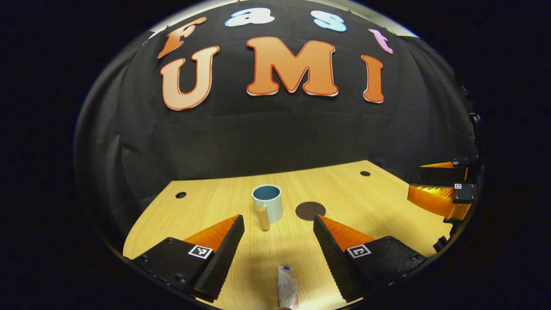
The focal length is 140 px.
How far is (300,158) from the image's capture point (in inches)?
25.53

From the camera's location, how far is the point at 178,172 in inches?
24.16

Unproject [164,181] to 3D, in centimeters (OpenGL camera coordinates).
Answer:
(-66.6, -16.0, -62.0)

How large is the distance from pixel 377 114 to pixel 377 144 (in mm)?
203

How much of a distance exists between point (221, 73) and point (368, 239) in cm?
67.7

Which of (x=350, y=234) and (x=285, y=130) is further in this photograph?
(x=285, y=130)

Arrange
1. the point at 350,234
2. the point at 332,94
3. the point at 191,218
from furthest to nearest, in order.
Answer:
the point at 332,94 → the point at 191,218 → the point at 350,234

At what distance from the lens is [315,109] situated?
560 mm

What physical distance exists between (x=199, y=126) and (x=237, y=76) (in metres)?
0.294

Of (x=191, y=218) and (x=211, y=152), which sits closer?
(x=191, y=218)

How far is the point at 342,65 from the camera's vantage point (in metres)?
0.455

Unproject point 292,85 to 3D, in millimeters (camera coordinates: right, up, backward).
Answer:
(72, 344, -499)

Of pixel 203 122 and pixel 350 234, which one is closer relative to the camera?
pixel 350 234

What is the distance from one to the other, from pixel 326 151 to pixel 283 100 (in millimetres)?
344

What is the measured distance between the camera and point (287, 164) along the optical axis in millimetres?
657

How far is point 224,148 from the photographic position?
0.592 m

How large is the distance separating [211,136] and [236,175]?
243 mm

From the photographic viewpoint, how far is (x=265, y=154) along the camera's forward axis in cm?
62.5

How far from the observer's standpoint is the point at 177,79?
0.407 m

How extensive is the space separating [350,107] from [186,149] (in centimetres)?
82.9

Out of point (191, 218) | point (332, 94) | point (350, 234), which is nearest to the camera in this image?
point (350, 234)

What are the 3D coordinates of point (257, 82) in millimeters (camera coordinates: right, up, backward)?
(-74, 351, -482)

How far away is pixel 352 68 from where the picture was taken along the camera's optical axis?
1.506 ft
